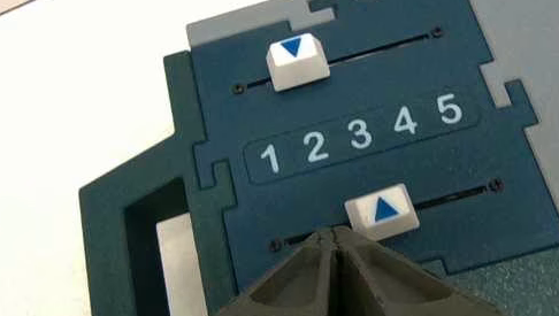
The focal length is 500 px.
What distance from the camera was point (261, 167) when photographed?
163mm

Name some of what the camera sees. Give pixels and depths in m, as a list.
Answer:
- dark blue panel [504,222]: 0.146 m
- bottom slider [383,210]: 0.138 m

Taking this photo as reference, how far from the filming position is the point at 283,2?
181 mm

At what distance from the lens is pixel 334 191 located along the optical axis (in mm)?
157

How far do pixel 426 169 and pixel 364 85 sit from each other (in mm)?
35

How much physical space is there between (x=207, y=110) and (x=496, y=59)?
0.322 feet

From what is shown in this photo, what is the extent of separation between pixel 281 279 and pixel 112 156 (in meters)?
0.193

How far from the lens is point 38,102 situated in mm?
287

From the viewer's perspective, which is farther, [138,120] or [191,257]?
[138,120]

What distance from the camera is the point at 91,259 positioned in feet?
0.539

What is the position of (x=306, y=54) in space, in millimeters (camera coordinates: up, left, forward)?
(33, -9, 156)

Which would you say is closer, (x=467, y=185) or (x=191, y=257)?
(x=467, y=185)

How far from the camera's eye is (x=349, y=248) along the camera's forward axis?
0.386 ft

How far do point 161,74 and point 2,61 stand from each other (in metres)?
0.101

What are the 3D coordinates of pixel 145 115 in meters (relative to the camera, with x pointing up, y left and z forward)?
(0.023, 0.072, 0.274)

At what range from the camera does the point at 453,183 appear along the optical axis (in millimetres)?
152

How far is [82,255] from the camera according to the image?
0.255 metres
